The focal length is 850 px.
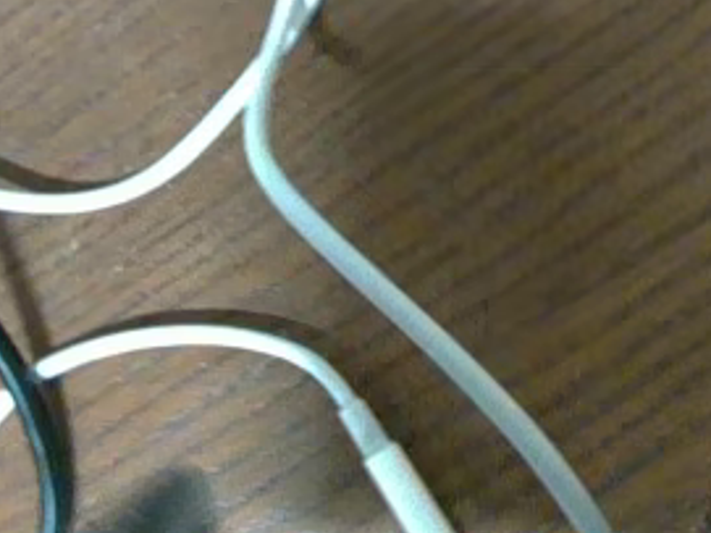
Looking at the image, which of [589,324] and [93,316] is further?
[93,316]

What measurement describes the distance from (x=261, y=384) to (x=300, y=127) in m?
0.041

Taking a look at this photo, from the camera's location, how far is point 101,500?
0.477 feet

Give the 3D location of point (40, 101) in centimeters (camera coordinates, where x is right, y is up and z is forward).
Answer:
(-5.4, 2.9, 15.2)

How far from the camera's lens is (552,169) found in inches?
4.96

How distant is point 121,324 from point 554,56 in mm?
82

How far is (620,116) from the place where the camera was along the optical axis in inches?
4.86

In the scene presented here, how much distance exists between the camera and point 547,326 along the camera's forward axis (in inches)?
4.93

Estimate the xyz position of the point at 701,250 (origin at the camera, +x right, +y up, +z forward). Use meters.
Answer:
(0.050, 0.002, 0.119)

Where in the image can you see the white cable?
(400, 321)

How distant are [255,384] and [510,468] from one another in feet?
0.138

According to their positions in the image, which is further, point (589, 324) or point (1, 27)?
point (1, 27)

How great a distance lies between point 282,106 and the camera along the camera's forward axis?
0.456 ft

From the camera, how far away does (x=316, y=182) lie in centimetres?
13.7

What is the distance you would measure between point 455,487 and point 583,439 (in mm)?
21

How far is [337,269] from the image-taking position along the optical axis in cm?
13.5

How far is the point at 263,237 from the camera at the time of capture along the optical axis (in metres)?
0.139
